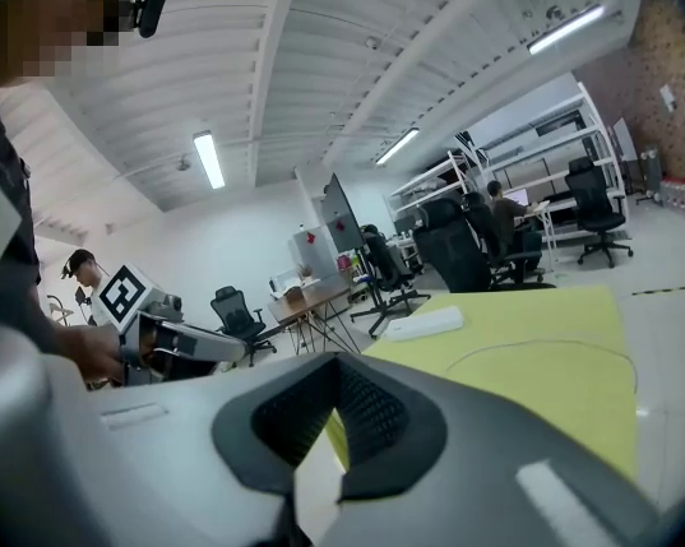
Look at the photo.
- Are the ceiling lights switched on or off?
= Switched on
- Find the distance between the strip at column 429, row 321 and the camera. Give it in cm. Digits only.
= 53
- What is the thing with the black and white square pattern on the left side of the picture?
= It is a square marker with a black and white pattern, mounted on a hand-held gripper.
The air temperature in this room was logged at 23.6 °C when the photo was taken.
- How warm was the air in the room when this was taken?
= The air in the room was 23.6 °C.
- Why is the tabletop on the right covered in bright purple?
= It's yellow, not purple.
